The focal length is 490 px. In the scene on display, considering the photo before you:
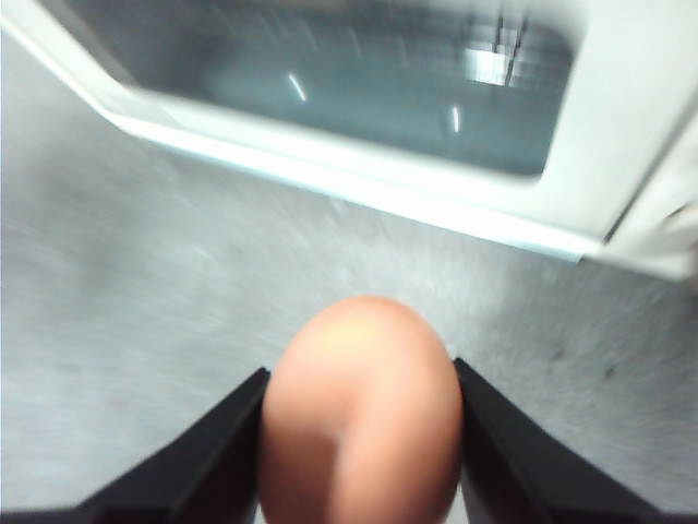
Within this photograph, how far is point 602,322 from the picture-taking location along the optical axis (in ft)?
0.80

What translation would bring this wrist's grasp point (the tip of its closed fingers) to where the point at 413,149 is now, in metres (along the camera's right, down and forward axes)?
(0.024, -0.079, 0.094)

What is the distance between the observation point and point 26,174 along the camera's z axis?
1.169 ft

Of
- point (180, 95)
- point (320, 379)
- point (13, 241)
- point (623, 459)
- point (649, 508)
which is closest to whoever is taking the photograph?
point (649, 508)

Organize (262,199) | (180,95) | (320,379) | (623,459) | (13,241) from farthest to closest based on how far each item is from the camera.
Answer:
(13,241) > (262,199) > (180,95) > (623,459) > (320,379)

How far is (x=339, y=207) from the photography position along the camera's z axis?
0.29 metres

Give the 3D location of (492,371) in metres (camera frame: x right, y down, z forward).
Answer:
(0.068, 0.056, 0.247)

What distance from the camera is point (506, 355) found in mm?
248

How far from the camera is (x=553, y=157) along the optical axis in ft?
0.59

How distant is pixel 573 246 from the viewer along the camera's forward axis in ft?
0.76

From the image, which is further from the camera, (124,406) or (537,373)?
(124,406)

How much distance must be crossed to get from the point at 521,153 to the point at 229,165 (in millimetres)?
200

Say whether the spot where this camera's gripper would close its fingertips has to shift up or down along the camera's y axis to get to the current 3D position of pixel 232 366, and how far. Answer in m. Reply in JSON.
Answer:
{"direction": "down", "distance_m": 0.030}

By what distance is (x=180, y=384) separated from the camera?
0.913 ft

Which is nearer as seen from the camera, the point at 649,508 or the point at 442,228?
the point at 649,508

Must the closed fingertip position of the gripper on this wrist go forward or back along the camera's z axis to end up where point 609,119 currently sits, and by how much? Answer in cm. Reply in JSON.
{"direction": "forward", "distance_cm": 2.7}

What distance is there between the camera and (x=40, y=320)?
12.28 inches

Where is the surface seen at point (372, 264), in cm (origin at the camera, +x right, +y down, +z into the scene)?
(0.8, 0.2, 27.9)

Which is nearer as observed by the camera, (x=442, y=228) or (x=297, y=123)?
(x=297, y=123)

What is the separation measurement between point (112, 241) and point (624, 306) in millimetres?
303

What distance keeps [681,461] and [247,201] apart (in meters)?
0.26

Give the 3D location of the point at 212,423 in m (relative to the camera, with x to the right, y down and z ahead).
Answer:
(-0.027, 0.030, 0.091)

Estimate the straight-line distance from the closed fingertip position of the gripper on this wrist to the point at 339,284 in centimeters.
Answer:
15.8

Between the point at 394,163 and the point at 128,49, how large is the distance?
0.504 ft

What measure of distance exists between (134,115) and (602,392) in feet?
0.98

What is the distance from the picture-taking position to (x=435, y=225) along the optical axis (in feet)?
0.91
